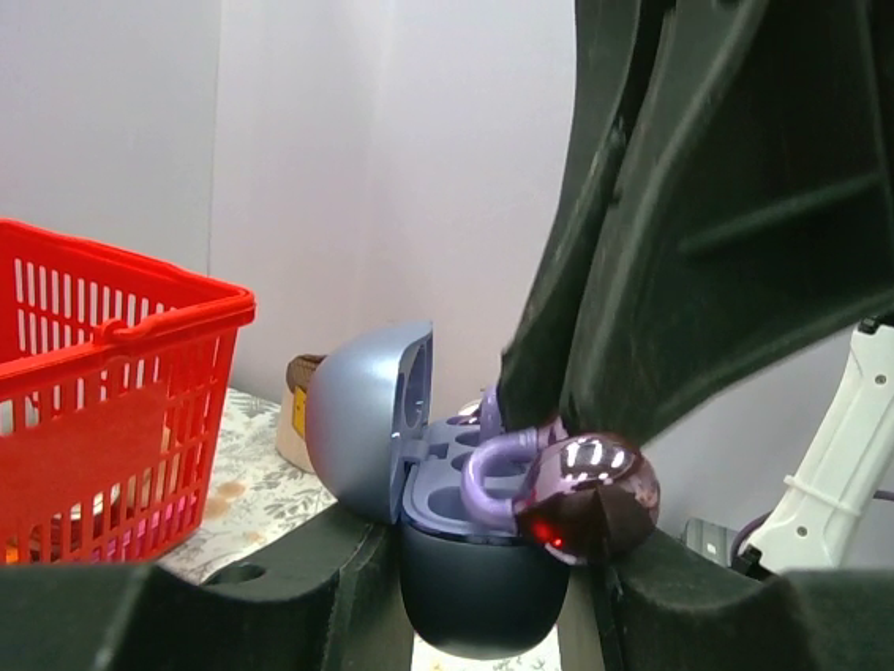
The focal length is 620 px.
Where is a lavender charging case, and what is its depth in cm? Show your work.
Position in the image: (482, 591)
Endpoints: (343, 345), (518, 653)
Apparent size = √((518 - 343)² + (653 - 345)²) = 354 px
Real size ≈ 5.3 cm
Depth = focal length · real size / apparent size = 620 · 5.3 / 354 = 9.3 cm
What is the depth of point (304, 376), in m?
0.713
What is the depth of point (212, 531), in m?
0.604
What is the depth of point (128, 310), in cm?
57.4
